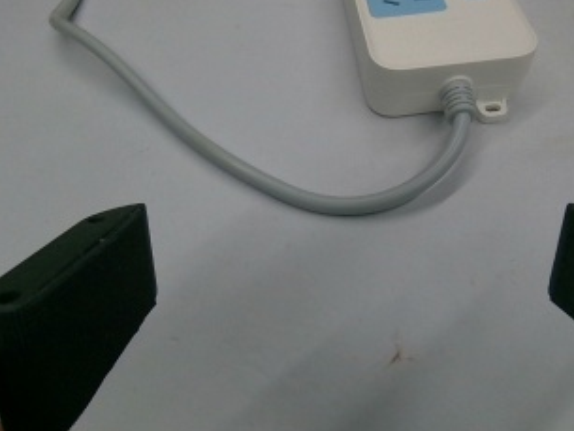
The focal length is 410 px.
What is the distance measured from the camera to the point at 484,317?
137 millimetres

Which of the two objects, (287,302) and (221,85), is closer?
(287,302)

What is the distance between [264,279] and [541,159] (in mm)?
126

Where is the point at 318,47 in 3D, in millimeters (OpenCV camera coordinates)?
(17, -89, 215)

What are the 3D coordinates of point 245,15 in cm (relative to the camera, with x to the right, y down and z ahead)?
(-2.3, -11.5, 23.7)

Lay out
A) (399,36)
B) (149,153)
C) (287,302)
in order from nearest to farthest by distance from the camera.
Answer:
(287,302)
(399,36)
(149,153)

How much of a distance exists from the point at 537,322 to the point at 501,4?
0.14 metres

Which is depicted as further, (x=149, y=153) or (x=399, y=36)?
(x=149, y=153)

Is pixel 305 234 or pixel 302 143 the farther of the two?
pixel 302 143

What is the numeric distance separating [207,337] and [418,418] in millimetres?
75

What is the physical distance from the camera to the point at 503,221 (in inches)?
6.02

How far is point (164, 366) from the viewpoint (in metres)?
0.14

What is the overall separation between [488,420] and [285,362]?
0.07 metres

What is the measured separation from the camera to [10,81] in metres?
0.23

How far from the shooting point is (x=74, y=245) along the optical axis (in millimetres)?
75

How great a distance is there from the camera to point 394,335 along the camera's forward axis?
0.453 feet

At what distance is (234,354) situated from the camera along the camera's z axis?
0.14m

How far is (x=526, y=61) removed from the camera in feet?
0.52

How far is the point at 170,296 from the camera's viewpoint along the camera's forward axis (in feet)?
0.51

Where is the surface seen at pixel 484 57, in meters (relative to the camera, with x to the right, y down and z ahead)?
(0.080, -0.064, 0.158)

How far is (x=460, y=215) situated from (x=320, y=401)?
87 millimetres

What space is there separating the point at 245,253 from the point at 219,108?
0.263ft

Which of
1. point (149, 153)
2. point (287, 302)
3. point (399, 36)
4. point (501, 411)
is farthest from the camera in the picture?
point (149, 153)
